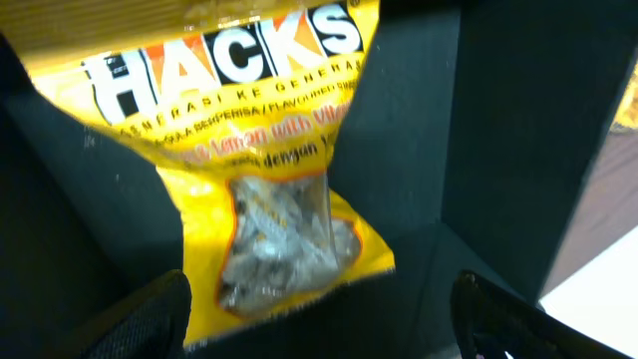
The depth of pixel [470, 180] is 17.8 cm.
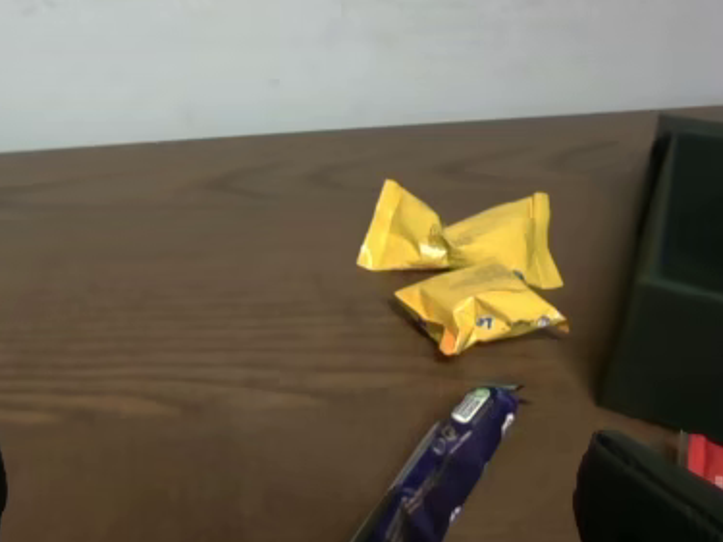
The depth of pixel [130, 458] is 28.5 cm.
